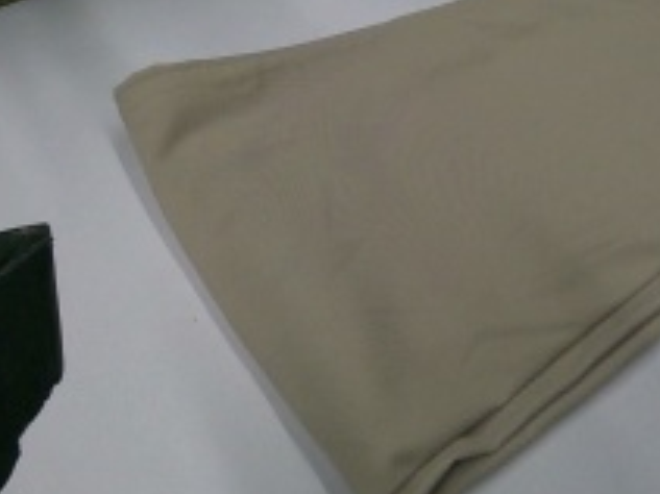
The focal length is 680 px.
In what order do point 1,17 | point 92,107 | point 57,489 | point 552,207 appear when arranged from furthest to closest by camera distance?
point 1,17 > point 92,107 > point 552,207 > point 57,489

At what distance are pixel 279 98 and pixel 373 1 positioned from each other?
85 millimetres

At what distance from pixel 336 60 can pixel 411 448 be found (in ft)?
0.539

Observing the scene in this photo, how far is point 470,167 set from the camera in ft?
0.822

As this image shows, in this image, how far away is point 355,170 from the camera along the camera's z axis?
0.251 metres

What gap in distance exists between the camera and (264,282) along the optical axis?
22.6 cm

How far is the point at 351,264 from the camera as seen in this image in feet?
0.751

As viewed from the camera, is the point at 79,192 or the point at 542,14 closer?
the point at 79,192

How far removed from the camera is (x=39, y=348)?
72 mm

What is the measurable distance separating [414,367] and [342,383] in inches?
0.87

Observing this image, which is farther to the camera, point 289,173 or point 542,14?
point 542,14

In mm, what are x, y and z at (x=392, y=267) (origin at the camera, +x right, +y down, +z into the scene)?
(21, 6, 228)

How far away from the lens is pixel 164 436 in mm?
206

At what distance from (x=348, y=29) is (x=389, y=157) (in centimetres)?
8.8

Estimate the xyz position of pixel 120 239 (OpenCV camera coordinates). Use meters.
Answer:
(-0.077, -0.003, 0.248)

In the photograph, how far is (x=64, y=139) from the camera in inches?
10.99

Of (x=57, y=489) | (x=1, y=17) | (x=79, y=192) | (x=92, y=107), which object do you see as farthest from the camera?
(x=1, y=17)

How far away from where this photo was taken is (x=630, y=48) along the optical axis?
0.280 meters

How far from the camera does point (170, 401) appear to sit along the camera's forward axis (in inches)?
8.33

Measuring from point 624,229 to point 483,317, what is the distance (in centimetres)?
6.0

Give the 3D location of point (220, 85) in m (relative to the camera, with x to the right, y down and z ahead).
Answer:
(-0.044, -0.064, 0.267)

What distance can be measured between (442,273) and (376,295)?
2.3 centimetres
